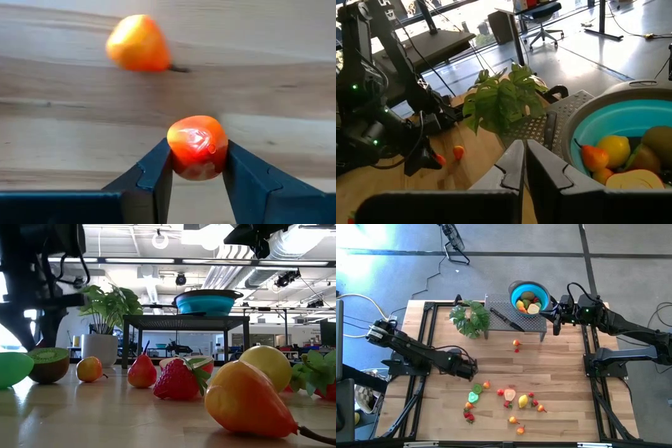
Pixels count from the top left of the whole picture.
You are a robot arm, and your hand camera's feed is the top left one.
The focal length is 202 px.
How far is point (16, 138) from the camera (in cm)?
11.6
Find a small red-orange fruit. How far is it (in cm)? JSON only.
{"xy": [196, 147], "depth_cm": 7.8}
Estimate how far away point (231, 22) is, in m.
0.130
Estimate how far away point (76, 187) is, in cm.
12.4
